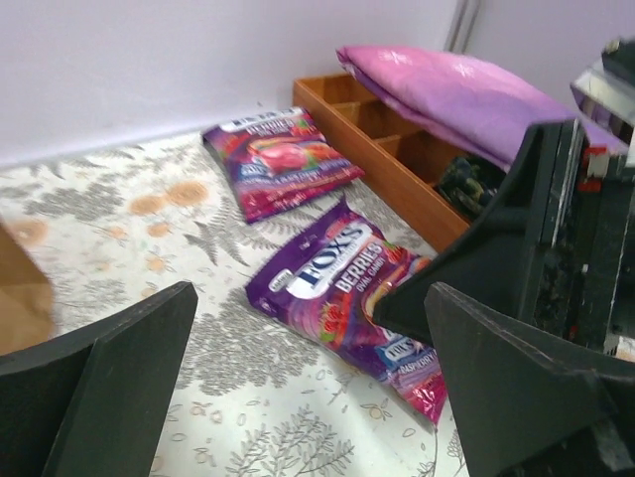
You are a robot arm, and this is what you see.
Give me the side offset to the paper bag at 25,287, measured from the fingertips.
left: 18.7 centimetres

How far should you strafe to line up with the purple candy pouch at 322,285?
right: 0.6 centimetres

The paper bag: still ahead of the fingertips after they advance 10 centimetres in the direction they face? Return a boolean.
false

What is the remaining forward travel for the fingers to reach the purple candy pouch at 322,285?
8.1 centimetres

